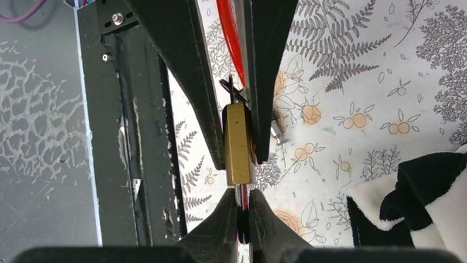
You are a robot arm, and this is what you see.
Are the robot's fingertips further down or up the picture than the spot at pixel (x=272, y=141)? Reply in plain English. In the picture, the robot's fingertips appear further down.
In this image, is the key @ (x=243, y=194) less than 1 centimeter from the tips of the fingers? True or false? false
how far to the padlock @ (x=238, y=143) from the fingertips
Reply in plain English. Approximately 4.1 centimeters.
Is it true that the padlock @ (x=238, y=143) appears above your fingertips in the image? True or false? True.
